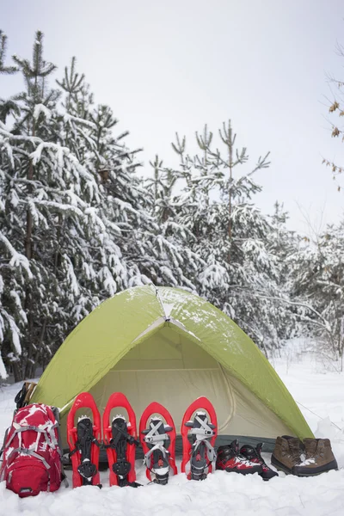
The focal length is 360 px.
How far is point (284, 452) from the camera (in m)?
2.602
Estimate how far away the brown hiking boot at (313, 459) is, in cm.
245.7
